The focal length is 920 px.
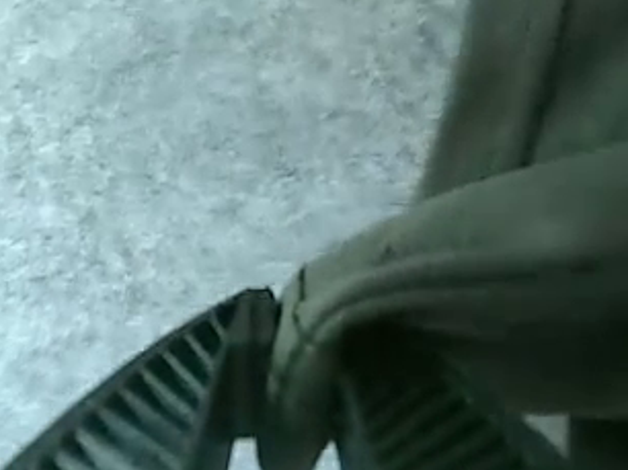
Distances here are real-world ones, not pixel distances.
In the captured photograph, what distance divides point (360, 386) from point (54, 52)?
0.560ft

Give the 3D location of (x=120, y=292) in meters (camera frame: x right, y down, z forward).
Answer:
(-0.048, 0.014, 0.231)

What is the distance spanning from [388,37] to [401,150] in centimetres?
2.5

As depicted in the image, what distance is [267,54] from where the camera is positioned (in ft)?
0.70

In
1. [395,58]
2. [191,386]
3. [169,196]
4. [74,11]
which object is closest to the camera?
[191,386]

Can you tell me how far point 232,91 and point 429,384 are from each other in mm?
122

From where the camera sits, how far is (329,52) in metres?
0.20

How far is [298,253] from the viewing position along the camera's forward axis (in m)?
0.20

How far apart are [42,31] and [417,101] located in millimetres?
118

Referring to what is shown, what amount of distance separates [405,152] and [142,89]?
7.7 centimetres

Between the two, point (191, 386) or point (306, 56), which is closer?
point (191, 386)

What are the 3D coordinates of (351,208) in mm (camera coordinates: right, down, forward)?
(8, -6, 198)

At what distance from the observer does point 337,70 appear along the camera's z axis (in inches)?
7.96

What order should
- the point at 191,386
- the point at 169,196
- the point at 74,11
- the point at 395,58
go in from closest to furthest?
the point at 191,386 → the point at 395,58 → the point at 169,196 → the point at 74,11

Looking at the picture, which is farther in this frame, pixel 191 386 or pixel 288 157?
pixel 288 157

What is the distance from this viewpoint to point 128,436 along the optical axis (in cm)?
10.2

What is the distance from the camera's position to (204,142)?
0.723 feet

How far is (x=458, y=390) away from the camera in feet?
0.36

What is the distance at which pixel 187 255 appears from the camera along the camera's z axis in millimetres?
221

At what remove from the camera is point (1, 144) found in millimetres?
258

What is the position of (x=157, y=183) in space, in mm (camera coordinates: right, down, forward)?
(-38, -13, 228)

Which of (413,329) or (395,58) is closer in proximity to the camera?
(413,329)

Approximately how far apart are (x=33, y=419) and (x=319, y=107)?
111 millimetres
